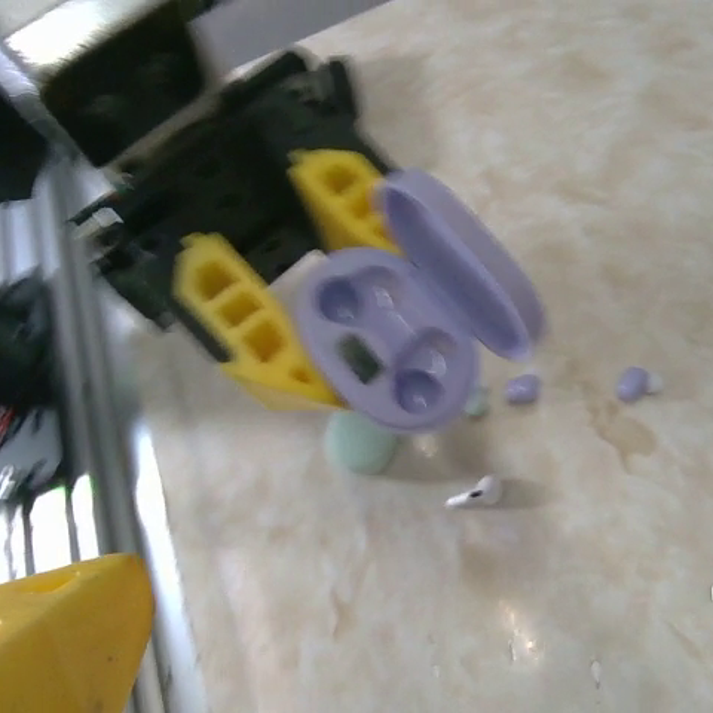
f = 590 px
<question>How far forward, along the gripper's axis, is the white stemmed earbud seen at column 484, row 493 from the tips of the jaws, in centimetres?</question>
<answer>The white stemmed earbud seen at column 484, row 493 is 19.6cm ahead.</answer>
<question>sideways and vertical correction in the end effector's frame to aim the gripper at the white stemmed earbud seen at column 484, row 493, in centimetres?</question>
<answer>To center the white stemmed earbud seen at column 484, row 493 on the tool axis, the gripper moves 2.7cm right and 13.8cm down.</answer>
